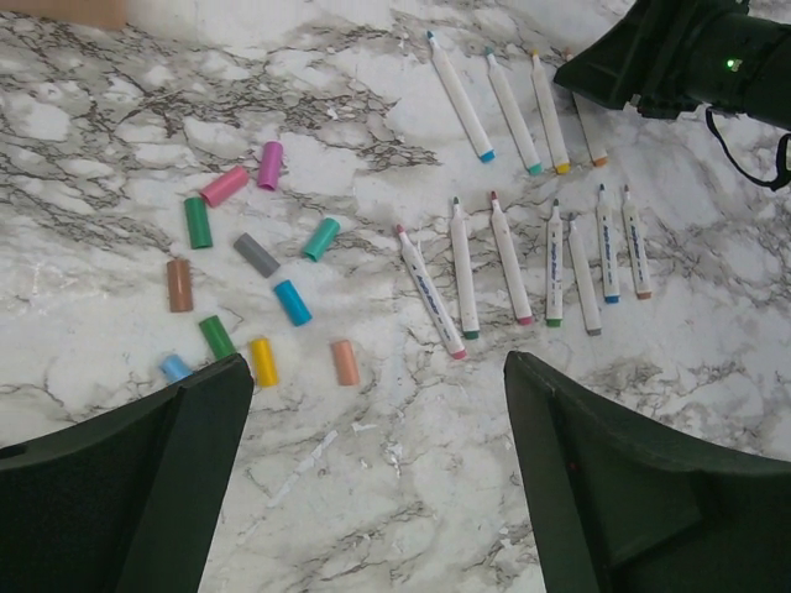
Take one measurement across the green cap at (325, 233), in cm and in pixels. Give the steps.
Real span ≈ 3.1 cm
Edges: (309, 257), (334, 220)
Apparent span = √((334 − 309)² + (257 − 220)²) = 45 px
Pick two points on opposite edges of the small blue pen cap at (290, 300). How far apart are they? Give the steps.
Real span ≈ 3.1 cm
Edges: (280, 282), (304, 323)
Apparent span = √((304 − 280)² + (323 − 282)²) = 48 px
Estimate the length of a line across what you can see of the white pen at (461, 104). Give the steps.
Real span ≈ 11.2 cm
Edges: (427, 32), (489, 161)
Apparent span = √((489 − 427)² + (161 − 32)²) = 143 px
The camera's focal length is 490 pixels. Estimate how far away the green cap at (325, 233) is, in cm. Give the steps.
Depth = focal length × real span / apparent span = 490 × 3.1 / 45 = 33.8 cm
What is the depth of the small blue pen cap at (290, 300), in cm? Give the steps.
Depth = focal length × real span / apparent span = 490 × 3.1 / 48 = 31.6 cm
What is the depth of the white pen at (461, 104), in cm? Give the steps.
Depth = focal length × real span / apparent span = 490 × 11.2 / 143 = 38.4 cm
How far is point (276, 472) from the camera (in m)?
0.314
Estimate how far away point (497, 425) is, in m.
0.391
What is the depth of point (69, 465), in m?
0.068
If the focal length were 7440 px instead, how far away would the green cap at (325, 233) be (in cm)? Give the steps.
Depth = focal length × real span / apparent span = 7440 × 3.1 / 45 = 512.5 cm
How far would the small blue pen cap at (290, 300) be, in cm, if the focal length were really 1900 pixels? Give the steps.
Depth = focal length × real span / apparent span = 1900 × 3.1 / 48 = 122.7 cm
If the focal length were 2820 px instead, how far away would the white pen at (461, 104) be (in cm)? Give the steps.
Depth = focal length × real span / apparent span = 2820 × 11.2 / 143 = 220.9 cm
